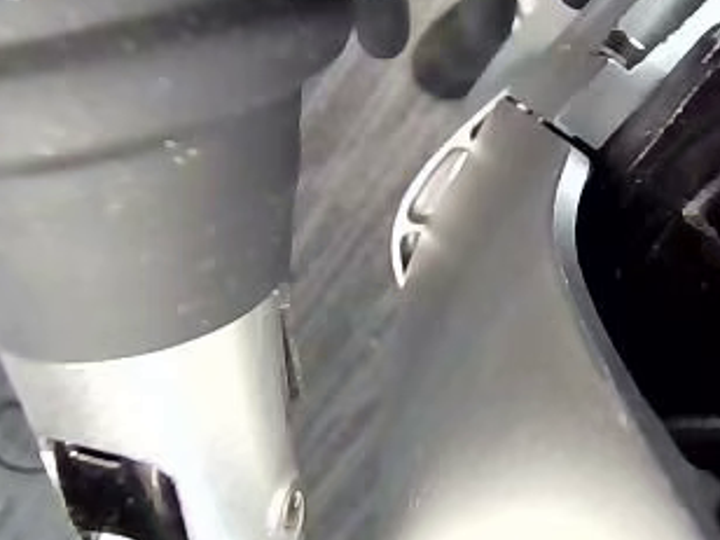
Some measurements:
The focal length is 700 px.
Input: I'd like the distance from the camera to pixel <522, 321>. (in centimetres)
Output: 6.1 cm
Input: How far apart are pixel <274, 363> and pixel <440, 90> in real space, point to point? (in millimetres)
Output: 534 mm
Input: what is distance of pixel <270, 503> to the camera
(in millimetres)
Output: 72 mm
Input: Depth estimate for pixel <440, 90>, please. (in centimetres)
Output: 56.8 cm
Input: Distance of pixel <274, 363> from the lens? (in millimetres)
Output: 62 mm
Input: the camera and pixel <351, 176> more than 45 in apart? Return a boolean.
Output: false
